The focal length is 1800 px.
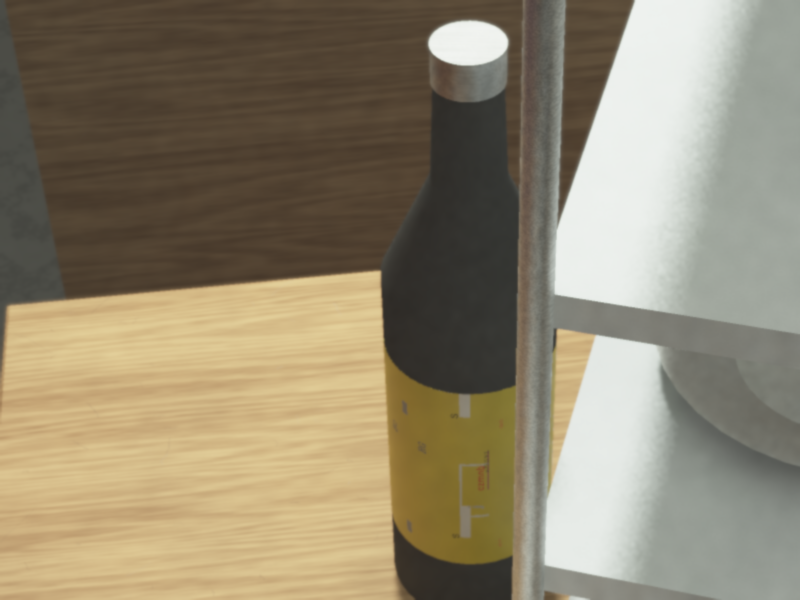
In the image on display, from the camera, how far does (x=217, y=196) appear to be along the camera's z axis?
134.8 cm

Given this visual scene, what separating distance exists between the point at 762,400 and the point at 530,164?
0.233 meters

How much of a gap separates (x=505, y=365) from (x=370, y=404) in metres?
0.227

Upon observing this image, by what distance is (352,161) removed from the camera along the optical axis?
4.397 feet

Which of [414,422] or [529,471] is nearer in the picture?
[529,471]

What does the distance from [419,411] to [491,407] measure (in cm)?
3.2

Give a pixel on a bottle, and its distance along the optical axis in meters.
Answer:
(457, 336), 0.738 meters

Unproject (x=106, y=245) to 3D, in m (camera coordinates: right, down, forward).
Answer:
(-0.223, -0.041, 1.368)

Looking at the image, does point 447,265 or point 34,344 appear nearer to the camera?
point 447,265

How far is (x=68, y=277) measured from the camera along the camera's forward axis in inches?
54.50

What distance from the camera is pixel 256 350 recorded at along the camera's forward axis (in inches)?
39.49

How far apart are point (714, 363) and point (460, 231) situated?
0.123 metres

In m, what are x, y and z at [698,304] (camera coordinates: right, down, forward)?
(0.097, 0.001, 0.588)

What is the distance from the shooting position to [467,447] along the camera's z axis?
0.781 meters

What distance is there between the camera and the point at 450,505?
2.649 feet

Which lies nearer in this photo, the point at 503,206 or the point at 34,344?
the point at 503,206

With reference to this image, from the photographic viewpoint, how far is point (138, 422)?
0.964m

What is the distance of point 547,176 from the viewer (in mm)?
556
